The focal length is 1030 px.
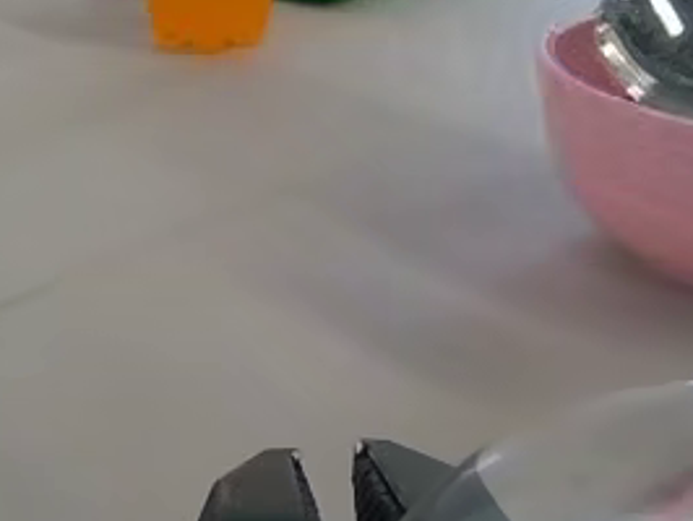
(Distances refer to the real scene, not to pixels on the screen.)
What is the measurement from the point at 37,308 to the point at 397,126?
7.65 inches

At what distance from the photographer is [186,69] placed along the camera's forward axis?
1.588 feet

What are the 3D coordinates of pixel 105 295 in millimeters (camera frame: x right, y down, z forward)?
(-67, 10, 279)

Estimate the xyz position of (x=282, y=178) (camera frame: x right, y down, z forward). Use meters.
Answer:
(-0.023, -0.028, 0.365)

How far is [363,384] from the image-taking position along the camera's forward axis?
0.799 ft

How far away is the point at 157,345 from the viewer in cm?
25.6

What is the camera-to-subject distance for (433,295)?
0.288 metres

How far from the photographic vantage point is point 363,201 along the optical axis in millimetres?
348

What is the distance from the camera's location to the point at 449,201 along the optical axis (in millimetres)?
353

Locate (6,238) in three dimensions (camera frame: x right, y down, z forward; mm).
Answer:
(-105, -7, 310)

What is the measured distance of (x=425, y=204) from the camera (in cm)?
35.0

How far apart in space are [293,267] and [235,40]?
242 mm

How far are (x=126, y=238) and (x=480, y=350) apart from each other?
4.64 inches

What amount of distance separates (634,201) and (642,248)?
0.016 m

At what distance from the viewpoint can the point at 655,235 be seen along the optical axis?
0.280 meters

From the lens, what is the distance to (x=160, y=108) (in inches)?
17.03
